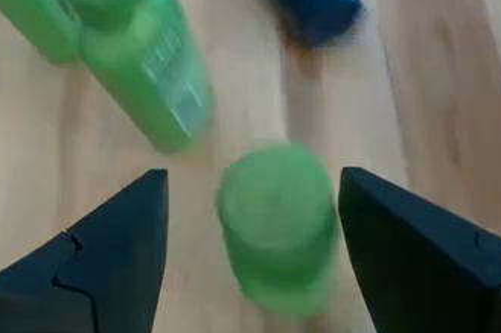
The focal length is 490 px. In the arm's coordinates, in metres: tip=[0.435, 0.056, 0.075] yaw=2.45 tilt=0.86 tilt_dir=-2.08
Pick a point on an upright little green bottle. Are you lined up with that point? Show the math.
Upright little green bottle: at (274, 230)
Spot straight below the gripper: (263, 184)
Error right in the image ~ 0.004 m
Error up in the image ~ -0.014 m
Image right, in the arm's axes = (cos(yaw), sin(yaw)) = (cos(2.45), sin(2.45)) = (-0.770, 0.638)
Image up, in the arm's axes = (-sin(yaw), cos(yaw)) = (-0.638, -0.770)
Move = error right * image right + error up * image up = 0.004 * (-0.770, 0.638) + (-0.014) * (-0.638, -0.770) = (0.006, 0.013) m
Target = tip + move = (0.435, 0.056) + (0.006, 0.013) = (0.441, 0.069) m
Distance to move = sqrt(0.006**2 + 0.013**2) = 0.014 m
Lined up (within 0.02 m)? 0.014 < 0.02, so yes
